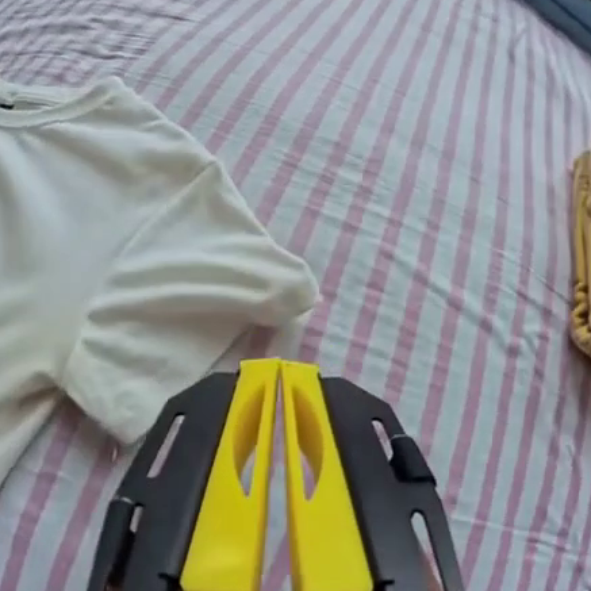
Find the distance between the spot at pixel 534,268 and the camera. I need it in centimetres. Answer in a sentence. The spot at pixel 534,268 lies at roughly 33.4 cm from the camera.
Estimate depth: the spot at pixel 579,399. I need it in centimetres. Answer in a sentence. From the viewpoint of this photo, the spot at pixel 579,399 is 29.2 cm away.
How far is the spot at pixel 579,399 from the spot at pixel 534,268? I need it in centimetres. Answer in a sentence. The distance separating the spot at pixel 579,399 and the spot at pixel 534,268 is roughly 13.3 cm.
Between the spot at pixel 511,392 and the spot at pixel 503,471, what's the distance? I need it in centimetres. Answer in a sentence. The segment joining the spot at pixel 511,392 and the spot at pixel 503,471 has a length of 6.5 cm.
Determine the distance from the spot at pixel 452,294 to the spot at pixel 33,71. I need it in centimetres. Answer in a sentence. The Euclidean distance from the spot at pixel 452,294 to the spot at pixel 33,71 measures 49.3 cm.
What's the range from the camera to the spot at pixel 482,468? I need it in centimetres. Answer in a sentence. The photo places the spot at pixel 482,468 at a depth of 25.1 cm.
